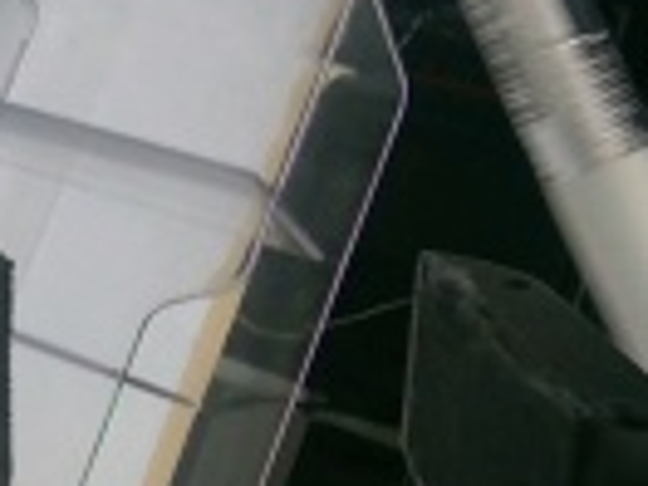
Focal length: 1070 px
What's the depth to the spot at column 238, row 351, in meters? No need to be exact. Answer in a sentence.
The camera sees the spot at column 238, row 351 at a depth of 0.24m.
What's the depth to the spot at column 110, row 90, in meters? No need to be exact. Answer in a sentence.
The camera sees the spot at column 110, row 90 at a depth of 0.20m.
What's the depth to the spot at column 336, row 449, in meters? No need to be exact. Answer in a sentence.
The camera sees the spot at column 336, row 449 at a depth of 1.83m.
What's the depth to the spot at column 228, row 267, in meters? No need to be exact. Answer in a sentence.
The camera sees the spot at column 228, row 267 at a depth of 0.18m.
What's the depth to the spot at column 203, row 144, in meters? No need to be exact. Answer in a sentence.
The camera sees the spot at column 203, row 144 at a depth of 0.19m.
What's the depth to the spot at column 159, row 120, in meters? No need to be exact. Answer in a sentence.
The camera sees the spot at column 159, row 120 at a depth of 0.19m.
